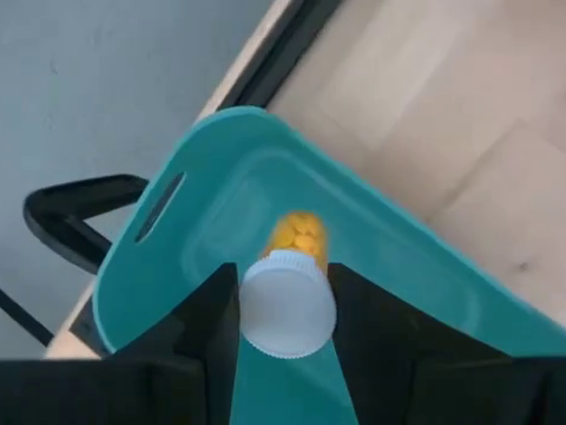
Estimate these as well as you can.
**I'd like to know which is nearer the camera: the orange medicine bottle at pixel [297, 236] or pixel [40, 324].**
The orange medicine bottle at pixel [297, 236], I think.

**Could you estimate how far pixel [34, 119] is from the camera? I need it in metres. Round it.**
Around 1.16 m.

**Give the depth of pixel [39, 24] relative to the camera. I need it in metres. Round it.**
1.09 m from the camera.

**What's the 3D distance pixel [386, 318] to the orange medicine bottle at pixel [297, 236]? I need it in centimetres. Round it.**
About 5 cm, straight-line.

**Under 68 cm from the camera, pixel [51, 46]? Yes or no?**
No.

